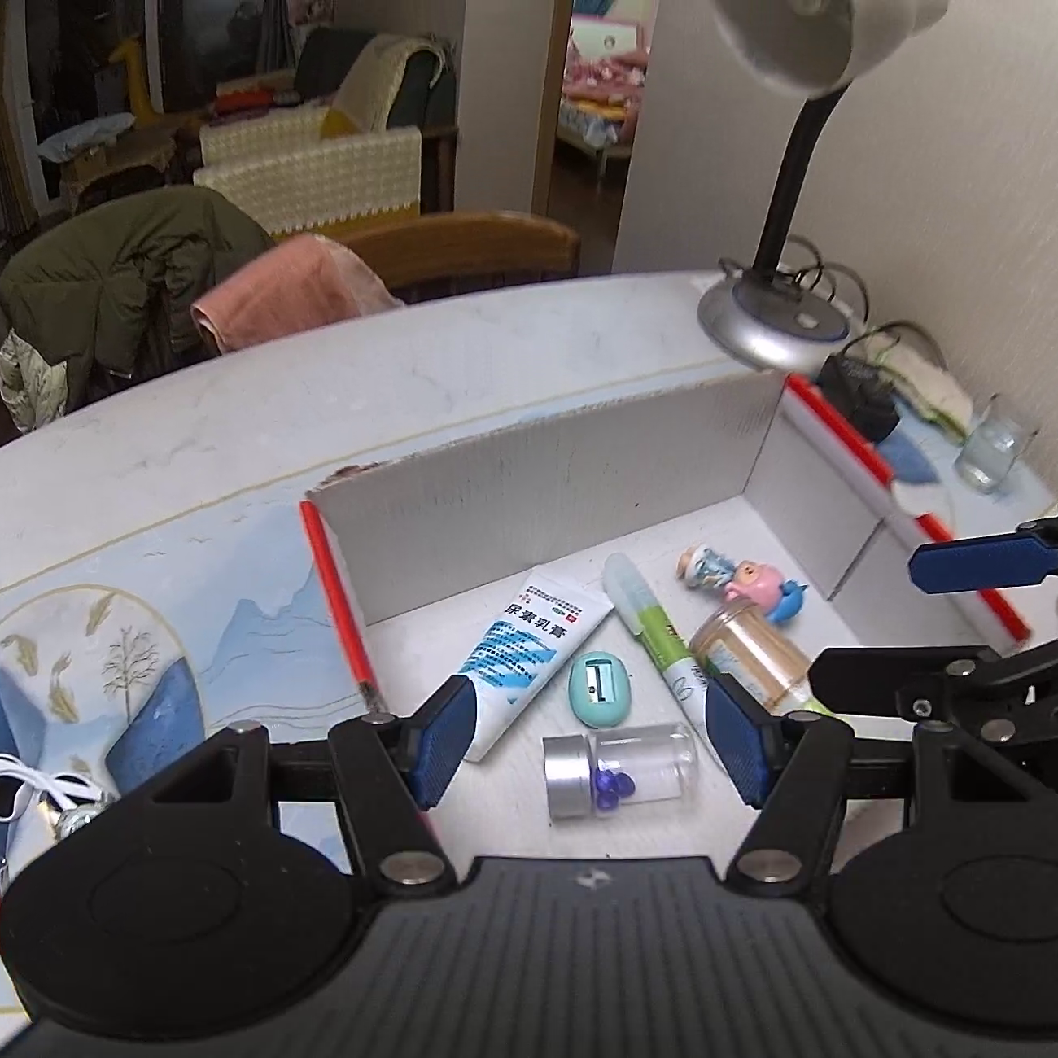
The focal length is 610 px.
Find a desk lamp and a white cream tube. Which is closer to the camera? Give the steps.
Desk lamp: at (808, 45), depth ≈ 29.0 cm
White cream tube: at (550, 615), depth ≈ 32.6 cm
Depths: 29.0 < 32.6
Answer: desk lamp
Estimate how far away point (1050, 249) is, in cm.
45.9
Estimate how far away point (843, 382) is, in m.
0.488
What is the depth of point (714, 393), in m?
0.334
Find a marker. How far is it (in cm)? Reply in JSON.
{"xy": [627, 589], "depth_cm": 34.6}
